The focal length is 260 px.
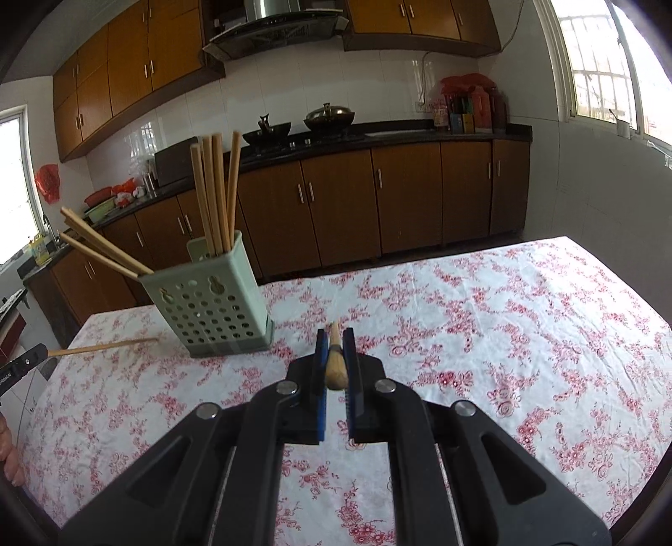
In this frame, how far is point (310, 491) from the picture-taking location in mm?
155

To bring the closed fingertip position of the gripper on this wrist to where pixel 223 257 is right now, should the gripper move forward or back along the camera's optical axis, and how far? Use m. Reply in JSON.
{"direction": "forward", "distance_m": 0.099}

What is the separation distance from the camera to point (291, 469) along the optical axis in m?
0.17

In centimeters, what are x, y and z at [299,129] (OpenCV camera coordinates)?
(-24.6, -101.4, 159.3)

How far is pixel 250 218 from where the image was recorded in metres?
1.35

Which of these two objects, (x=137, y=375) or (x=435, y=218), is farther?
(x=435, y=218)

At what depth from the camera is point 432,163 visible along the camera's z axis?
1.26 m

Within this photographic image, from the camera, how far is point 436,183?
1.33m

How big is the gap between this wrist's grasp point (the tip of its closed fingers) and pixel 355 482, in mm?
137

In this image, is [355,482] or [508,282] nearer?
[355,482]

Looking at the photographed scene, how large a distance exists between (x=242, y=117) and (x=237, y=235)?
1719mm

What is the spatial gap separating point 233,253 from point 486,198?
64.21 inches

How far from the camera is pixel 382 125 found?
1609mm

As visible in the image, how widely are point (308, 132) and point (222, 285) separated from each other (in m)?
1.64

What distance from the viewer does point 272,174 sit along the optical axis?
1238 mm

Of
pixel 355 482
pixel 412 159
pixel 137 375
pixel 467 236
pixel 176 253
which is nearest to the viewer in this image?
pixel 355 482

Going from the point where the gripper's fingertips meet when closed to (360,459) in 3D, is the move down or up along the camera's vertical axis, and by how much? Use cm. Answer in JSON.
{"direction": "down", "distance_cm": 12.0}

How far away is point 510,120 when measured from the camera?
129.1cm

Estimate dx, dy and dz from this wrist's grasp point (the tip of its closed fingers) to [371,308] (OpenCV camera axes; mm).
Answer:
(48, 9, 215)

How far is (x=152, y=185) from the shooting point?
61.68 inches

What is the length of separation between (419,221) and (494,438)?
151.2 cm

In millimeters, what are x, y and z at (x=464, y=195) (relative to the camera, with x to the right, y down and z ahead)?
(783, -476, 1372)

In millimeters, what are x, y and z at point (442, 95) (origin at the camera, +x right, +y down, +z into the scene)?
(802, -1331, 1461)

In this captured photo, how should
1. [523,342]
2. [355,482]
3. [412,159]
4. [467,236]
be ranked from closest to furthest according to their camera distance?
1. [355,482]
2. [523,342]
3. [412,159]
4. [467,236]

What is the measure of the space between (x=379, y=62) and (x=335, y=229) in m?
1.30

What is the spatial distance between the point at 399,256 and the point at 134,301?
6.515ft

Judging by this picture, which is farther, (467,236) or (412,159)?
(467,236)
